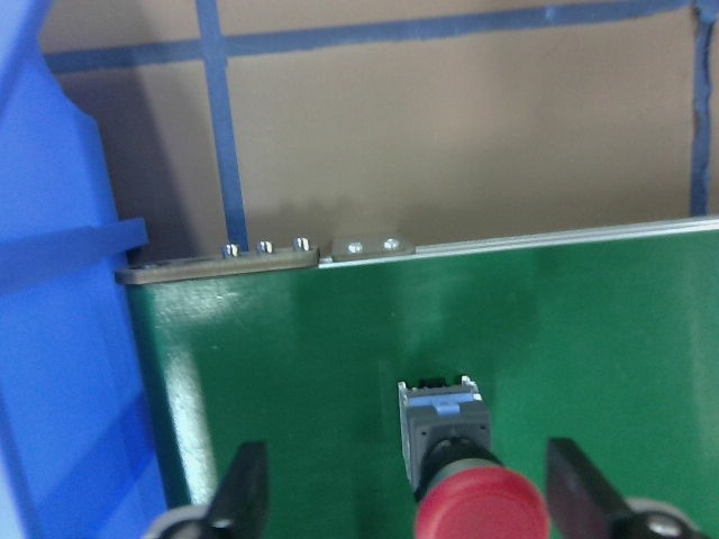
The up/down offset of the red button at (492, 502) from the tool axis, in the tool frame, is 2.0 centimetres down.
